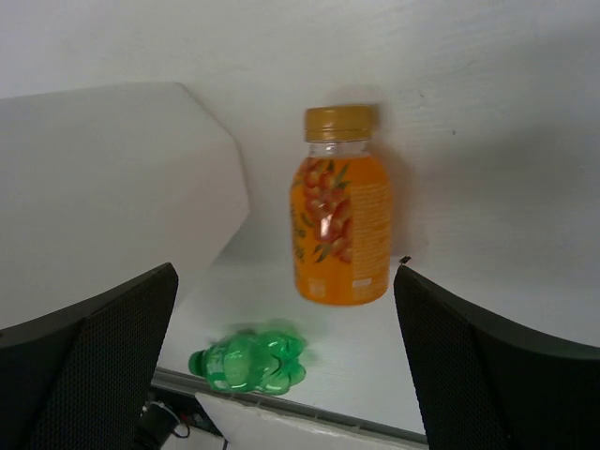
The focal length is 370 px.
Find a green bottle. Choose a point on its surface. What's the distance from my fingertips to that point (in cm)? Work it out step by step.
Where the fingertips would meet: at (284, 271), depth ≈ 14.9 cm
Green bottle: at (248, 361), depth ≈ 36.7 cm
Ahead = object depth − fingertip depth = 36.7 − 14.9 = 21.8 cm
Right of the fingertips ≈ -4.5 cm
Down from the fingertips ≈ 11.4 cm
Total distance = √(ahead² + right² + down²) = √(21.8² + (-4.5)² + 11.4²) = 25.0 cm
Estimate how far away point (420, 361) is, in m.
0.117
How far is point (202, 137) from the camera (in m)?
0.256
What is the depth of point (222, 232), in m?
0.279
